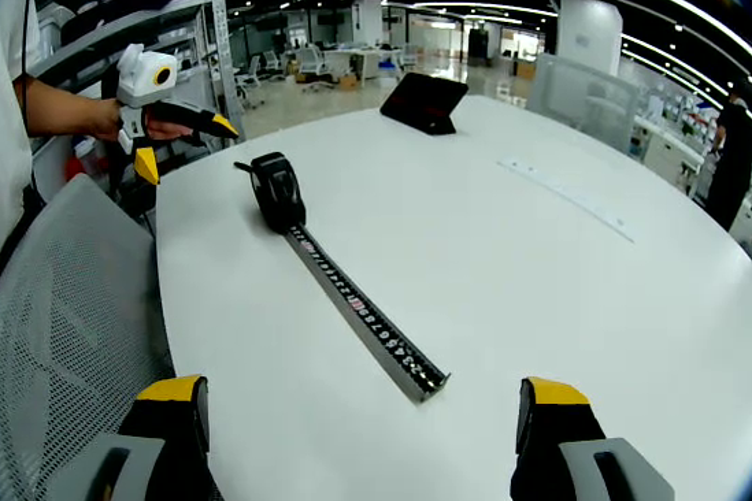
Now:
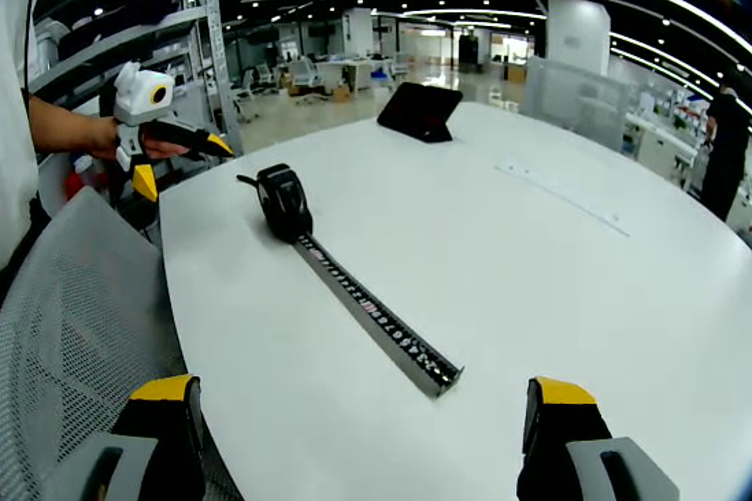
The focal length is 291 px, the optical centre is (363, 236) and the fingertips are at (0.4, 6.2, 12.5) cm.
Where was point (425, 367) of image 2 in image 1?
[410, 371]
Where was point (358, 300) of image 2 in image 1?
[346, 296]
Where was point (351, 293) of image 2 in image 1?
[339, 289]
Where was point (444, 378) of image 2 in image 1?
[429, 383]
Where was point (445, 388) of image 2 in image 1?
[430, 394]
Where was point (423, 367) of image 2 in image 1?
[409, 371]
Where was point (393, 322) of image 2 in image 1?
[381, 321]
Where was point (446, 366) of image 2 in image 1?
[432, 371]
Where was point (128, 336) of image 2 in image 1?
[117, 324]
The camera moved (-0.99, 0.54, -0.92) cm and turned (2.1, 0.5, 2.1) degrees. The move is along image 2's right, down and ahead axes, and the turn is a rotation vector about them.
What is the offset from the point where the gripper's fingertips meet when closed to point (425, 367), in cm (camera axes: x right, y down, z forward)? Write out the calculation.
Match in image 1: (410, 371)
Lens distortion: small
With the camera's turn undone = (410, 371) rotated by (-2.1, -0.5, -2.1) degrees = (413, 382)
Shift in y = 382 - 367 = 15 px
Pixels from centre = 382 - 236 = 146 px
Depth = (focal length * move down - pixels from centre * move ahead) / shift = (291 * 0.54 - 146 * (-0.92)) / 15 = (157.14 - (-134.32)) / 15 = 291.46 / 15 = 19.4 cm
Right of the camera ~ 4.5 cm
Down from the camera ~ 9.6 cm
From the fingertips = (right, down, depth) - fingertips = (4.5, 9.6, 19.4) - (0.4, 6.2, 12.5) = (4.1, 3.4, 6.9) cm
Between the fingers? no
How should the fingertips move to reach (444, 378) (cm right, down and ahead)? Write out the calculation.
Match in image 1: (429, 383)
Lens distortion: large, but it has little effect on this depth
With the camera's turn undone = (429, 383) rotated by (-2.1, -0.5, -2.1) degrees = (433, 394)
Shift in y = 394 - 378 = 16 px
Pixels from centre = 394 - 236 = 158 px
Depth = (focal length * move down - pixels from centre * move ahead) / shift = (291 * 0.54 - 158 * (-0.92)) / 16 = (157.14 - (-145.36)) / 16 = 302.5 / 16 = 18.9 cm
Right of the camera ~ 6.0 cm
Down from the camera ~ 10.4 cm
From the fingertips = (right, down, depth) - fingertips = (6.0, 10.4, 18.9) - (0.4, 6.2, 12.5) = (5.6, 4.2, 6.4) cm
Between the fingers? no
